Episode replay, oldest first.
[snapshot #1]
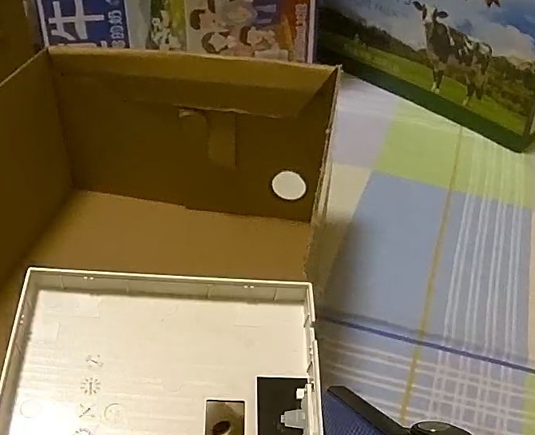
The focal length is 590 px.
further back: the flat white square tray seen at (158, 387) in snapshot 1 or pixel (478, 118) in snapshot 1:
pixel (478, 118) in snapshot 1
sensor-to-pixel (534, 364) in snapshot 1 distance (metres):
0.36
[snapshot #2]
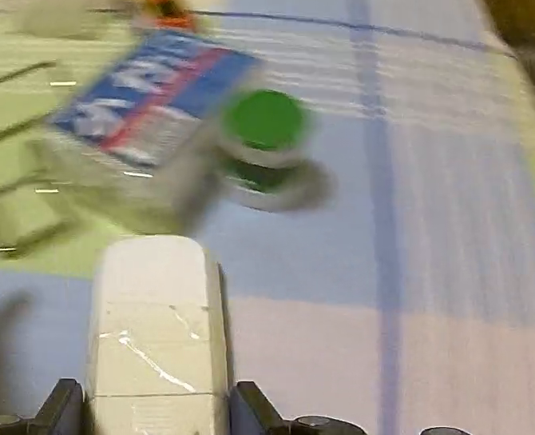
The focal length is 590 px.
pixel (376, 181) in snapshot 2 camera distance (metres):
0.24
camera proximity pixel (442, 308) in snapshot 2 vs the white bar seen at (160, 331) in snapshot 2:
white bar seen at (160, 331) in snapshot 2
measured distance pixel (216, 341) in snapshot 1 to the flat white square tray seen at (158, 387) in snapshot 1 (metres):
0.02
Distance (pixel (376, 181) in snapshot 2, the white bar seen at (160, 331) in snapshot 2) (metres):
0.12
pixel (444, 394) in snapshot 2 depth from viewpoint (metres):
0.18
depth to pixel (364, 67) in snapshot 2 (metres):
0.29
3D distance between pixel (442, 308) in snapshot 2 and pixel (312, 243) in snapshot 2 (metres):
0.05
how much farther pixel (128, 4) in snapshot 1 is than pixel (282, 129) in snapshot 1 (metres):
0.14
